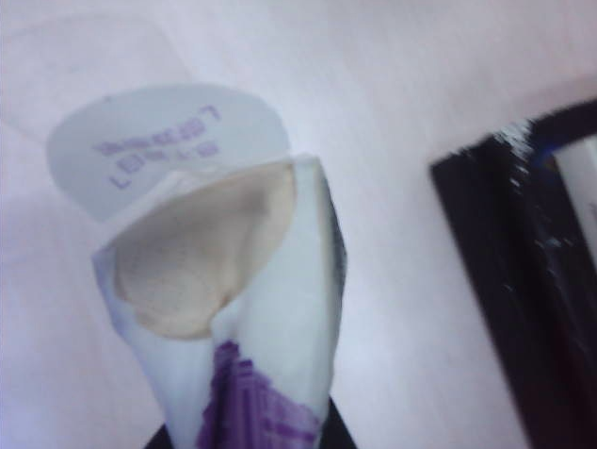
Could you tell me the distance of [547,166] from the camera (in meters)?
0.20

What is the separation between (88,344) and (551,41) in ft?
1.04

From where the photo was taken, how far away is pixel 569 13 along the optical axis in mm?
272

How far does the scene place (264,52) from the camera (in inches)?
9.63

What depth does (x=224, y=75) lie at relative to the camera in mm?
240

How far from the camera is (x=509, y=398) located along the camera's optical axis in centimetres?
23.3

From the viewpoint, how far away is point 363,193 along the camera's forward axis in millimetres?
240

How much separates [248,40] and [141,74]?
62 millimetres

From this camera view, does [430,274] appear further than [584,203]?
Yes

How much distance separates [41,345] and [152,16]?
182 millimetres

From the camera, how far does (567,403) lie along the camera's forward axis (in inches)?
8.10

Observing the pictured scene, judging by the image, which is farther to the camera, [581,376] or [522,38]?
[522,38]

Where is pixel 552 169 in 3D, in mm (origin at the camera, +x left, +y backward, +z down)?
(-119, -201, -26)

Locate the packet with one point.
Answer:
(265,376)

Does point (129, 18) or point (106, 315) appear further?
point (129, 18)

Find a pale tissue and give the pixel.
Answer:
(195,263)

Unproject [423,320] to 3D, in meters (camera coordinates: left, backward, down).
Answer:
(-0.068, -0.234, 0.052)

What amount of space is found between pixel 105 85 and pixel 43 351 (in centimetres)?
14.0

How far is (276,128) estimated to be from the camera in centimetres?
23.9
